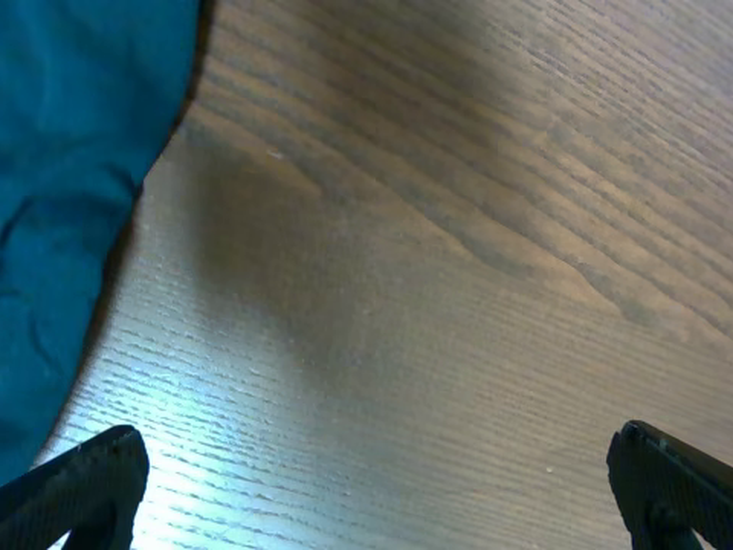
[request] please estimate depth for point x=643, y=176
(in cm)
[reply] Around 24.9 cm.
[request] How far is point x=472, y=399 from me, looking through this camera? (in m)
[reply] Around 0.228 m.
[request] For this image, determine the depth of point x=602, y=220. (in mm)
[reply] Around 244 mm.
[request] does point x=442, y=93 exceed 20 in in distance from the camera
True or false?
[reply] False.
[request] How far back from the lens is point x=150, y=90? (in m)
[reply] Around 0.179 m.
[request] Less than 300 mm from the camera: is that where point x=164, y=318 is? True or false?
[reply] True.
